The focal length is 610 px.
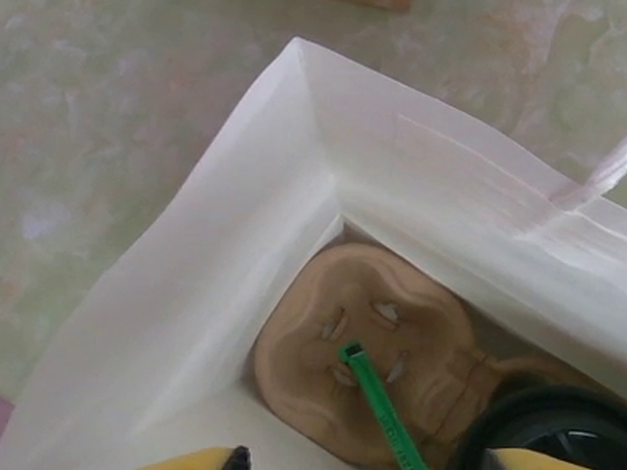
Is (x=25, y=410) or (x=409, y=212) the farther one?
(x=409, y=212)

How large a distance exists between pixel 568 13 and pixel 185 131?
0.824 feet

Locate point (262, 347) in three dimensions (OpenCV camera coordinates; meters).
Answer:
(-0.027, 0.061, 0.329)

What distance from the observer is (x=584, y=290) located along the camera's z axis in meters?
0.171

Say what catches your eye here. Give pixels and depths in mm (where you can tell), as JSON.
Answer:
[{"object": "green stirrer", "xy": [397, 452]}, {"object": "pulp cup carrier", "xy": [311, 358], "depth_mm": 346}, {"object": "lidded cup", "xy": [568, 428], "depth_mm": 222}]

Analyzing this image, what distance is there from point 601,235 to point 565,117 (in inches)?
10.83

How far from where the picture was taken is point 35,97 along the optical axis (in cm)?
40.6

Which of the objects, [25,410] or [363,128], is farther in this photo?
[363,128]

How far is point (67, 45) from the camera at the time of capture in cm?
40.7

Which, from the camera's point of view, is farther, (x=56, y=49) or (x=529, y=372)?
(x=56, y=49)

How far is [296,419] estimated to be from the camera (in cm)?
32.4

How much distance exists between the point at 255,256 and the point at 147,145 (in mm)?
226

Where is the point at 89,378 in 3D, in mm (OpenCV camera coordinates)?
(-46, 30, 128)

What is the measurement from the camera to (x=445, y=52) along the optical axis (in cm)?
37.9

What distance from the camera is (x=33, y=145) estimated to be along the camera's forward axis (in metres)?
0.403

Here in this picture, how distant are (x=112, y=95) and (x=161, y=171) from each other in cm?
5.9

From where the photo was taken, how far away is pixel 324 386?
34.1 centimetres

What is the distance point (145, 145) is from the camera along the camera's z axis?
39.5cm
